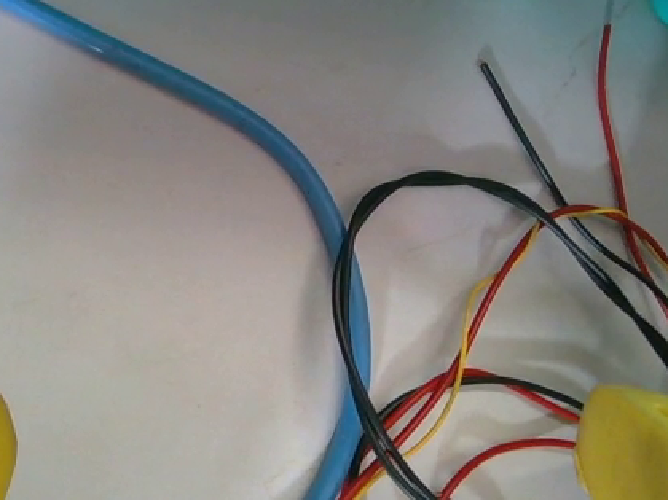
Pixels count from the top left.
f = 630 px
Is the blue stethoscope seen at (101,48) on the gripper's line, within 5 centimeters? Reply YES or NO.
NO
How far must I push the gripper forward so the fingertips line up with the blue stethoscope seen at (101,48)?
14.6 centimeters
